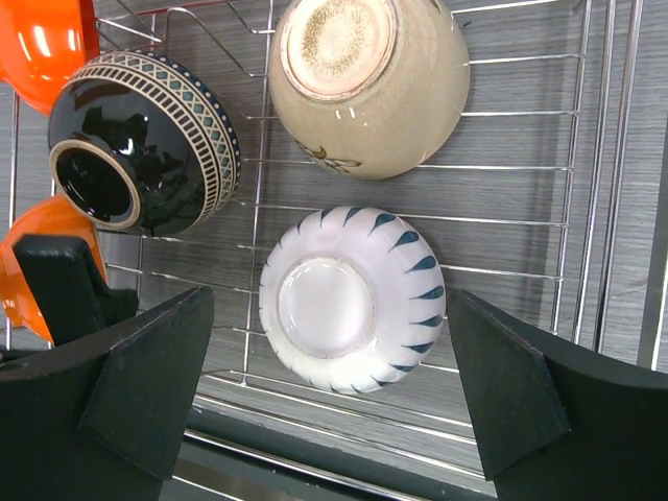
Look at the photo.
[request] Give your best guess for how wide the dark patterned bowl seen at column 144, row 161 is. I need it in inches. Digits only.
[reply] 3.9
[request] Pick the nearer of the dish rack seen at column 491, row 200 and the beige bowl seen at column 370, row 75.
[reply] beige bowl
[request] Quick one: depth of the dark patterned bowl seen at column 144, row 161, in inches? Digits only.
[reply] 8.2
